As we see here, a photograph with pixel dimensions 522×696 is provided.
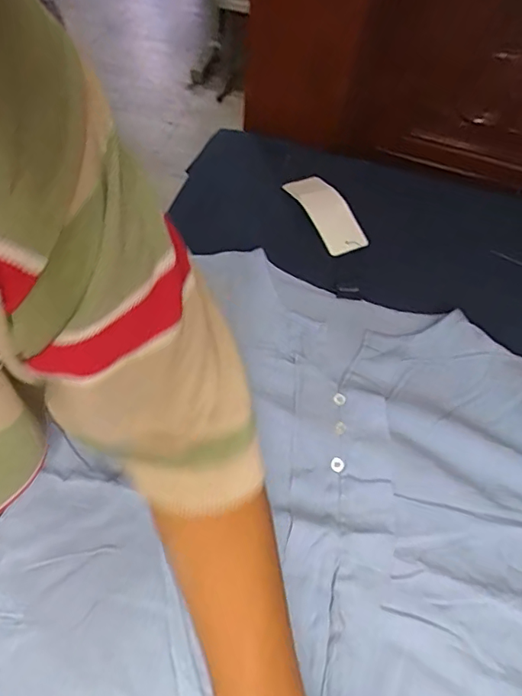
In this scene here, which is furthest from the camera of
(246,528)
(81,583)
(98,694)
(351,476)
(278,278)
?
(278,278)

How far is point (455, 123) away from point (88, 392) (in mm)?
567

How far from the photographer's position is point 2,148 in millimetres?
153

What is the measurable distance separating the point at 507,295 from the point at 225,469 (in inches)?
17.93

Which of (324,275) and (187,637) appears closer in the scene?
(187,637)

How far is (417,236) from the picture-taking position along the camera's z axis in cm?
64.3

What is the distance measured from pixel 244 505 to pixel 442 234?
0.48 metres

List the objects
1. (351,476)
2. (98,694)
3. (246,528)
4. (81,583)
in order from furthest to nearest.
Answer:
(351,476) > (81,583) > (98,694) > (246,528)

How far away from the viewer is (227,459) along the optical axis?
0.893ft

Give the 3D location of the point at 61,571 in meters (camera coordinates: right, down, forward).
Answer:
(-0.140, 0.157, 0.359)

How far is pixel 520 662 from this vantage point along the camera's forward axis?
0.35 m

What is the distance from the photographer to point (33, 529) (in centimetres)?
36.9

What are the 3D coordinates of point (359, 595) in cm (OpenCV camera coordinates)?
(7.0, 17.6, 36.4)

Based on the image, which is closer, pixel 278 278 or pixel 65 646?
pixel 65 646

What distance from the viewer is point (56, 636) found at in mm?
338

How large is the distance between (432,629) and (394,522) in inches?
2.93

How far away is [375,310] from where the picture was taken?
1.671ft

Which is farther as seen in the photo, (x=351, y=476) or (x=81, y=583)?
(x=351, y=476)

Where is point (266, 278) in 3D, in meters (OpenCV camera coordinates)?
(0.006, -0.070, 0.514)

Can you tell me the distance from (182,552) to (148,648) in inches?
4.41

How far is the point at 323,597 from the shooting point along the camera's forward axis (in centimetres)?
36.1

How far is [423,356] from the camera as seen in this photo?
0.48 metres

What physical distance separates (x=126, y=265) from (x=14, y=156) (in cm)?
5.7
